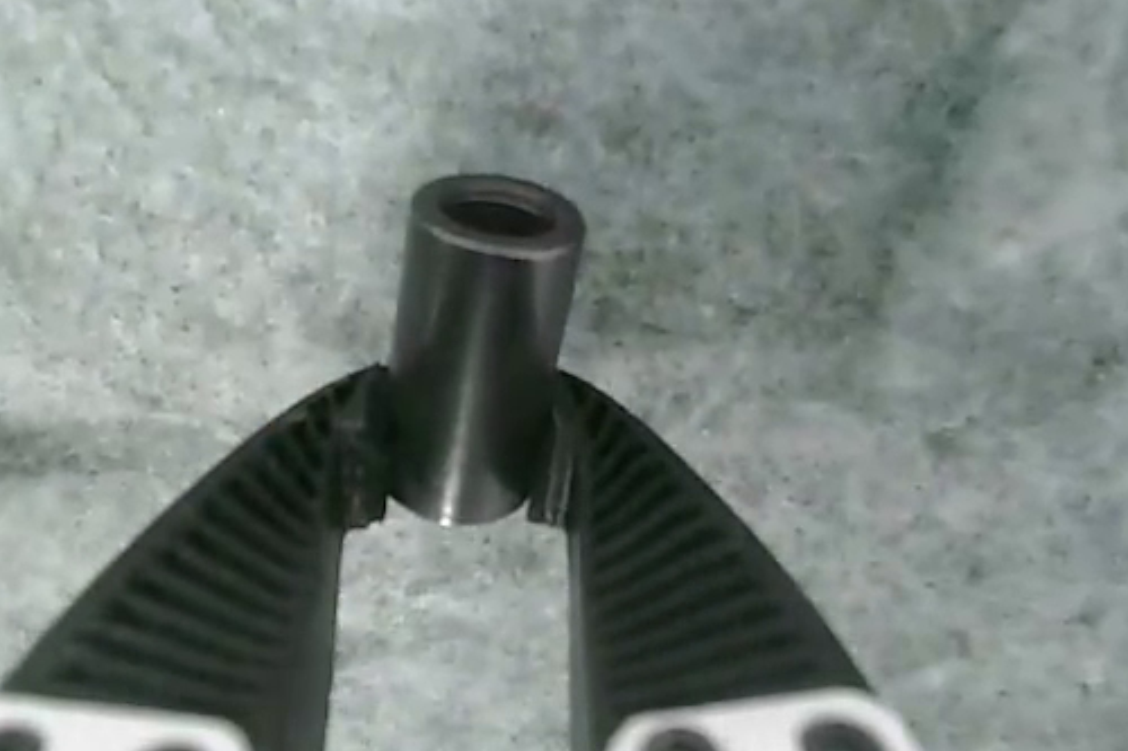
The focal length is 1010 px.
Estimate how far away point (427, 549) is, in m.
0.140
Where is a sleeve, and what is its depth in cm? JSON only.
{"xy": [479, 325], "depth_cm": 10.0}
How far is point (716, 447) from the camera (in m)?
0.133
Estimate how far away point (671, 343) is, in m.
0.130
